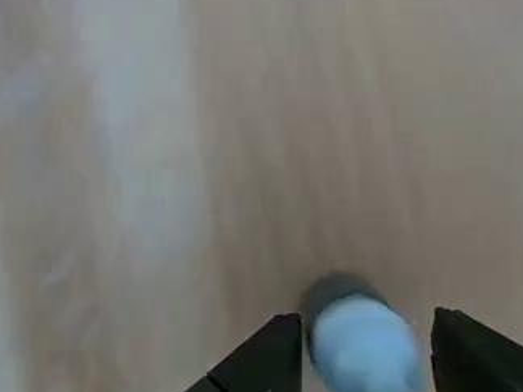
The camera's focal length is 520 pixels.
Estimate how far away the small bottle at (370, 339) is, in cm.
10.2
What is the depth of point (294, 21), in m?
0.117
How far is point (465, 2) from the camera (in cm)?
12.0
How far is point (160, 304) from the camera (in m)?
0.119
